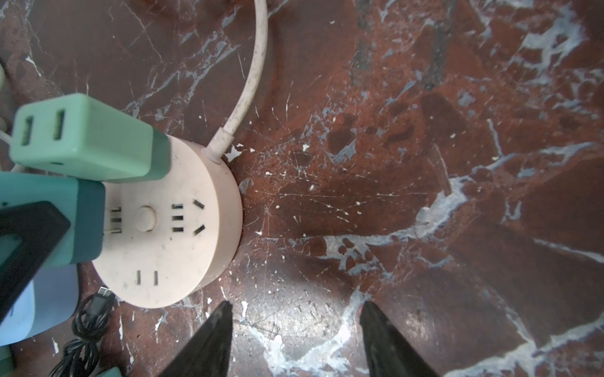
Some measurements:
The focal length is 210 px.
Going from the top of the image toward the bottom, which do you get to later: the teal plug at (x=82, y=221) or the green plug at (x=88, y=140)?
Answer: the teal plug
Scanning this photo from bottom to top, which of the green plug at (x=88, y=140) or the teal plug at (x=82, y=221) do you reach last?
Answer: the green plug
